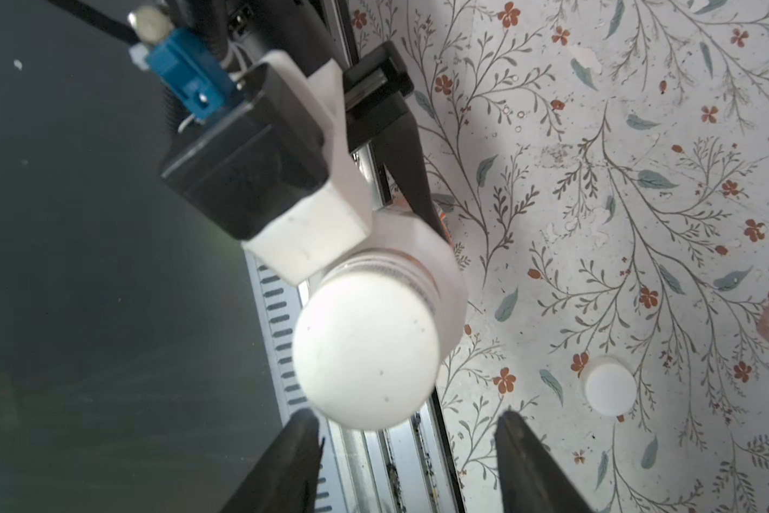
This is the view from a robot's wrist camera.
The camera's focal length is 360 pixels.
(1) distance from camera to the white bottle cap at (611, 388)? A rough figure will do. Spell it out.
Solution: eleven inches
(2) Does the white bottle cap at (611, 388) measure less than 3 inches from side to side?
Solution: yes
